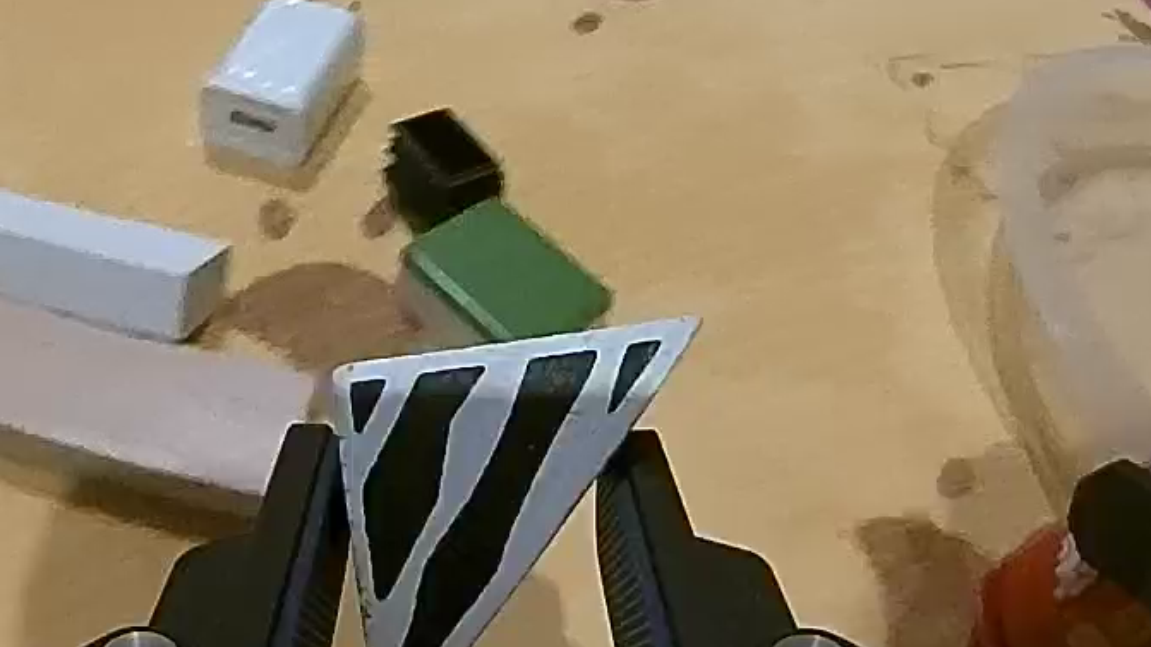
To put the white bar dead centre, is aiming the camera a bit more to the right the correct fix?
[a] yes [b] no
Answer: [b]
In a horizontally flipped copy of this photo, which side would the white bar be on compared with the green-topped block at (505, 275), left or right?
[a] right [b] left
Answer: [a]
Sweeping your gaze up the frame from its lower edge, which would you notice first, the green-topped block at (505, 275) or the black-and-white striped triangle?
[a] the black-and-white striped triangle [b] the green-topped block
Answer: [a]
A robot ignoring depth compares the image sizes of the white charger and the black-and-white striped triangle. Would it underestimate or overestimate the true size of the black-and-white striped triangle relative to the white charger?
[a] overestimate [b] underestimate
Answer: [a]
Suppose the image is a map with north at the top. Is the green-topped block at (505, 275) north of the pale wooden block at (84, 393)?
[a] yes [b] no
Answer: [a]
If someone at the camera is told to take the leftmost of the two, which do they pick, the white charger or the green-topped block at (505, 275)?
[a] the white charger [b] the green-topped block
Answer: [a]
